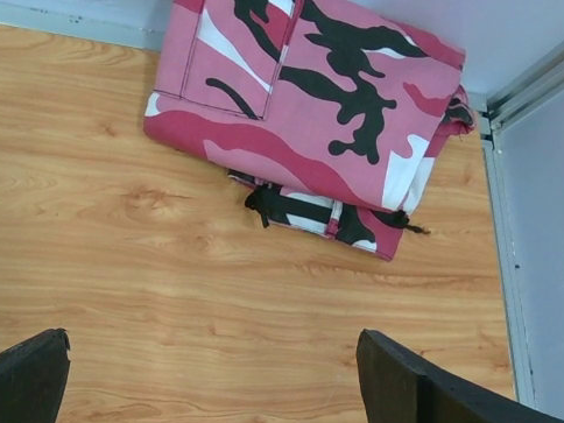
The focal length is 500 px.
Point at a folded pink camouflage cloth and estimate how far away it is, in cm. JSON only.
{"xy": [312, 105], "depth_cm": 41.0}
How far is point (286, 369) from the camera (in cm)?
42.4
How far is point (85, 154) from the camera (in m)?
0.424
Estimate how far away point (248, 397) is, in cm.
41.0
